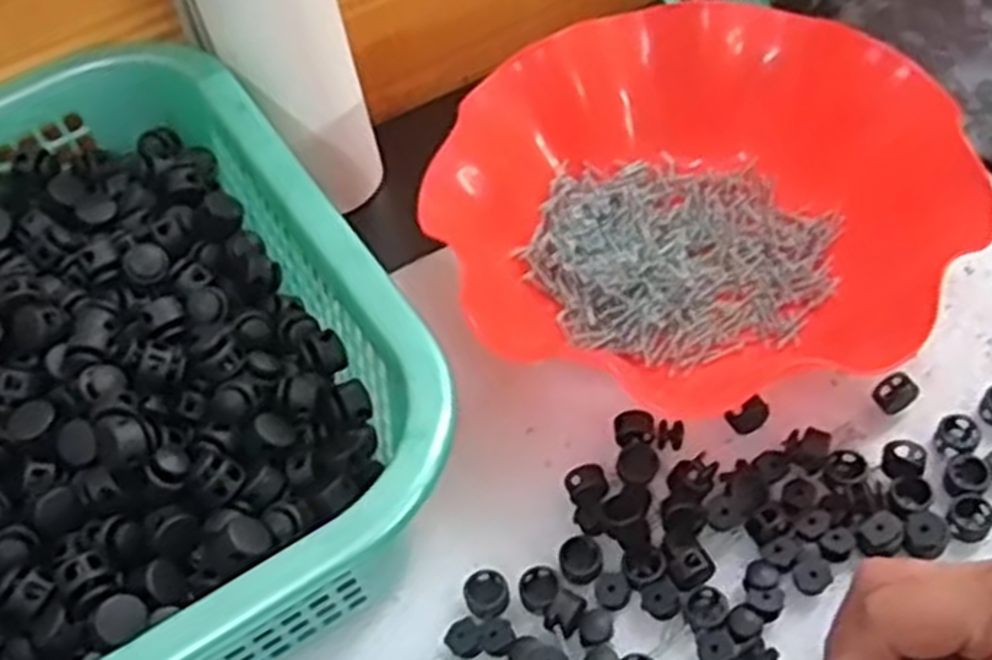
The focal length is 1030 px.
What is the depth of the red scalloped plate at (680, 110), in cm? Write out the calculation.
Edges: (416, 210), (991, 210)
Actual span ≈ 26.5 cm
Span in pixels = 991 − 416 = 575 px
Depth = focal length × actual span / span in pixels = 1030 × 26.5 / 575 = 47.5 cm
